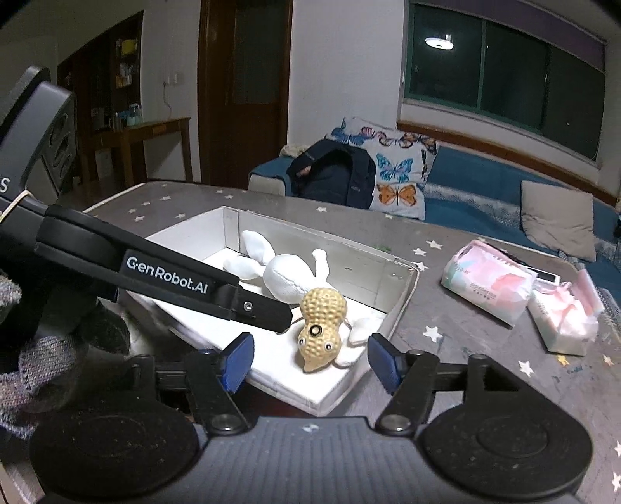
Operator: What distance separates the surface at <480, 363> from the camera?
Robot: Its depth is about 79 mm.
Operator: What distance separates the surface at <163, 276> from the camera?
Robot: Its depth is about 95 mm.
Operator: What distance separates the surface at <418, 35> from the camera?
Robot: Its depth is about 1737 mm.
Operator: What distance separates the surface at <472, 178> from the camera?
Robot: Its depth is about 1573 mm.
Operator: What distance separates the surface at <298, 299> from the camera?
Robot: Its depth is about 303 mm.
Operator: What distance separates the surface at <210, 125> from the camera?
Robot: Its depth is about 2228 mm.
